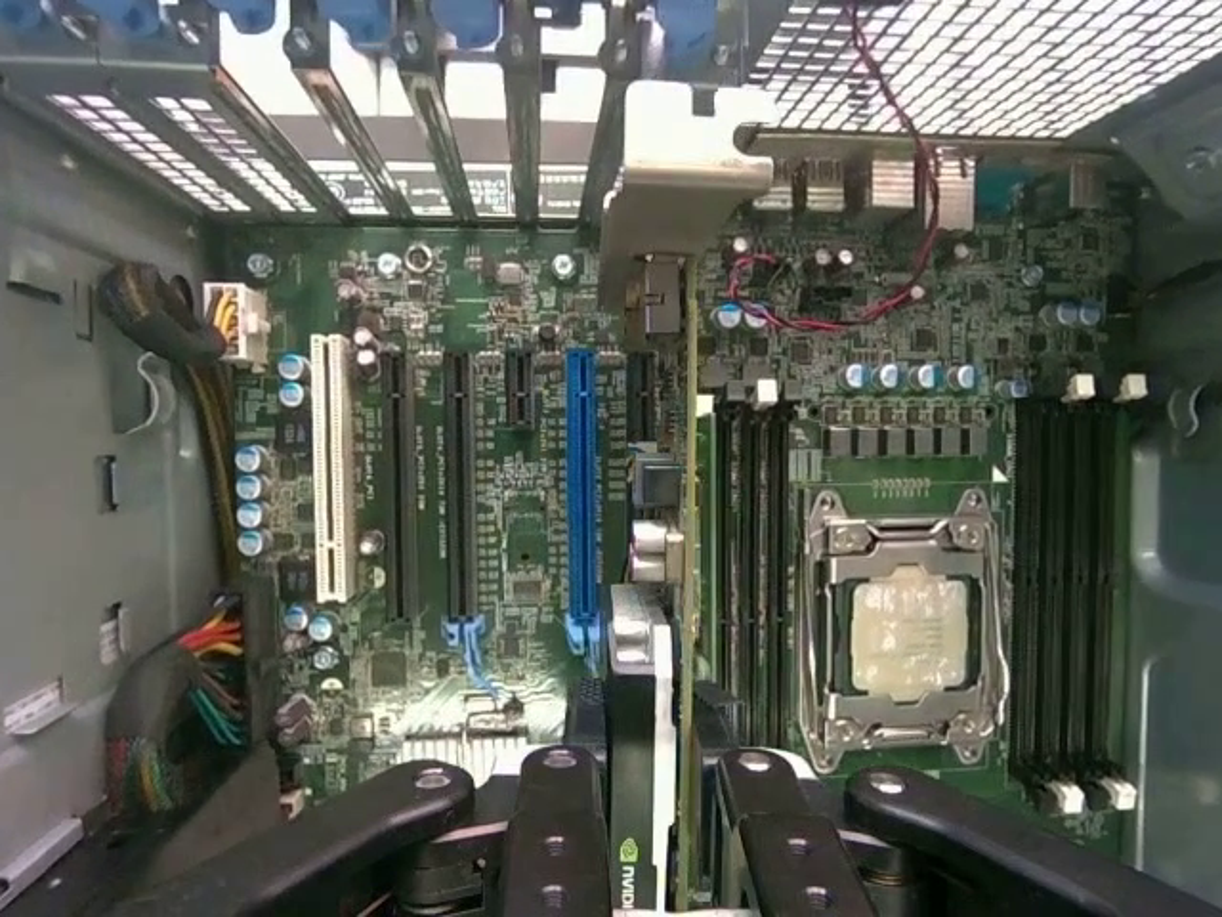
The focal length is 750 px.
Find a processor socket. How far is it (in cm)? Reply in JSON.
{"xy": [902, 667], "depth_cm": 26.7}
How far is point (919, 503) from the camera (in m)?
0.27
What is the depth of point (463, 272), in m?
0.25
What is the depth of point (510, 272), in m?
0.25
